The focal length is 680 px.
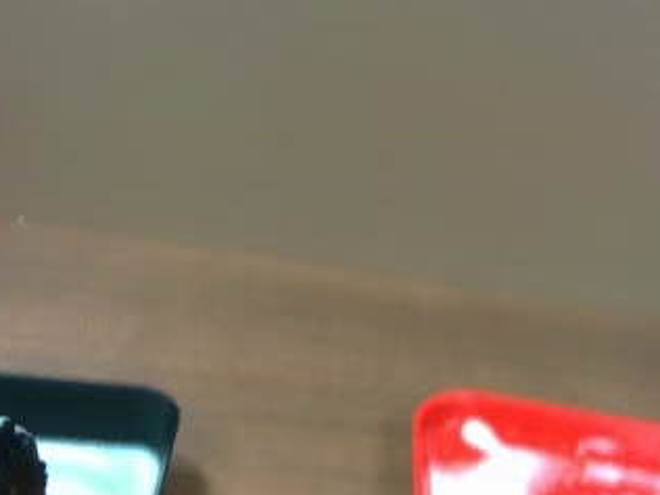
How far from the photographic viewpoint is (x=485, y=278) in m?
0.65

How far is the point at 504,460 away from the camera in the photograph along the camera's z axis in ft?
1.37

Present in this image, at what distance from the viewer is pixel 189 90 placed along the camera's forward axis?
1.917 feet

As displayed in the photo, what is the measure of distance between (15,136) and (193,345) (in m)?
0.27

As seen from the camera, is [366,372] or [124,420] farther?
[366,372]

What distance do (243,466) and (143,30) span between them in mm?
364

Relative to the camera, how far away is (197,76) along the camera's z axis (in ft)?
1.90

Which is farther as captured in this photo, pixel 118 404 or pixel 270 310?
pixel 270 310

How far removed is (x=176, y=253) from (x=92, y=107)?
144 millimetres

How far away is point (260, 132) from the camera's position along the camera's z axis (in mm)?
597

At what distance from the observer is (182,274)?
586 mm

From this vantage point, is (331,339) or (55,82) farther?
(55,82)

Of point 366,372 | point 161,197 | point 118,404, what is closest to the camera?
point 118,404

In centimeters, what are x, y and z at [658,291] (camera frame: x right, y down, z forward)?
(32.8, 4.4, 65.3)

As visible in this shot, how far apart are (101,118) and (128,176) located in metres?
0.06

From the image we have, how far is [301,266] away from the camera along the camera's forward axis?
63.6cm

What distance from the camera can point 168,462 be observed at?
36.5cm

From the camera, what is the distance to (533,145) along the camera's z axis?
0.60 m

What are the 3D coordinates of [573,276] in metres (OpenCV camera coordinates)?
(0.238, 0.028, 0.647)

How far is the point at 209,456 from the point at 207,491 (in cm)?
2.8

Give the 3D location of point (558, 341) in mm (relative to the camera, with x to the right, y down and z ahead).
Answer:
(198, 81, 578)

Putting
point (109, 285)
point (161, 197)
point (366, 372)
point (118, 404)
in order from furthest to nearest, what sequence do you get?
point (161, 197), point (109, 285), point (366, 372), point (118, 404)

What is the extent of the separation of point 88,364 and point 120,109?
0.24m
